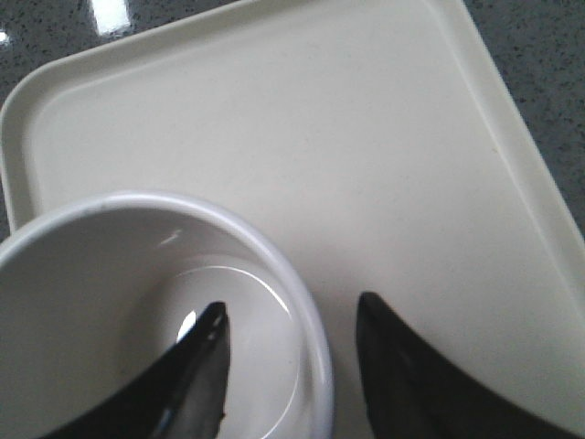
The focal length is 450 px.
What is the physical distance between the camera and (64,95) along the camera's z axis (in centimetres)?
20.8

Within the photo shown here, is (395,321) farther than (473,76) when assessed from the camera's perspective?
No

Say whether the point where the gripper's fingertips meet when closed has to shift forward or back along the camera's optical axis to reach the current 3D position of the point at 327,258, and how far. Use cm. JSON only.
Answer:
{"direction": "forward", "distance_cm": 6.8}

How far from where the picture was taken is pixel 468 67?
0.200 metres

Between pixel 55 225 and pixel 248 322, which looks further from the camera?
pixel 248 322

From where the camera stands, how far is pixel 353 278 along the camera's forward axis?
183 millimetres

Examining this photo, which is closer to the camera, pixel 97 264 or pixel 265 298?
pixel 97 264

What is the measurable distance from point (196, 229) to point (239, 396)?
0.079 metres

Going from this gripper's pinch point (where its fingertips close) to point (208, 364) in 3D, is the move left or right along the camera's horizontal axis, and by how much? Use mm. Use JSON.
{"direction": "left", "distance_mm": 18}

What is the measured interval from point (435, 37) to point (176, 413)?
7.64 inches

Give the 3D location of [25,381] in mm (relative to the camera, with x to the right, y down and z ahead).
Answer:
(-75, 48, 125)

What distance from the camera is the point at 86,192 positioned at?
201 millimetres

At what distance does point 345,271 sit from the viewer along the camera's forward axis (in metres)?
0.184

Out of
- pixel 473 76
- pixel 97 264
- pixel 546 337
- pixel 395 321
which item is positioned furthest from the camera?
pixel 473 76

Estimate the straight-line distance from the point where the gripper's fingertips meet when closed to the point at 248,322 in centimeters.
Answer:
6.9

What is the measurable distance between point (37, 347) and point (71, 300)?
0.015 meters

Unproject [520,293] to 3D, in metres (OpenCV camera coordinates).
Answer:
(0.088, 0.033, 0.177)

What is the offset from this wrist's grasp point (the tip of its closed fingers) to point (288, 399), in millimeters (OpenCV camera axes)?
(-3, 41, 57)

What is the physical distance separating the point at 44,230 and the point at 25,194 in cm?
10.7

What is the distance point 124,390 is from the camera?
0.076 m

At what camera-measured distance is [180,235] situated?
144 millimetres

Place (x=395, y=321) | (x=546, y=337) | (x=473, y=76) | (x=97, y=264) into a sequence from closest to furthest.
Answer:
1. (x=395, y=321)
2. (x=97, y=264)
3. (x=546, y=337)
4. (x=473, y=76)

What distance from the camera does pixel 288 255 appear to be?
187 mm

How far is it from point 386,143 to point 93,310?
13.2cm

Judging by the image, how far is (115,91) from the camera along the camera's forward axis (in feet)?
0.694

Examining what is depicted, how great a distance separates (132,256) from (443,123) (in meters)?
0.138

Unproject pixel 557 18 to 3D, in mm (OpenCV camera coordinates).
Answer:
(119, -87, 205)
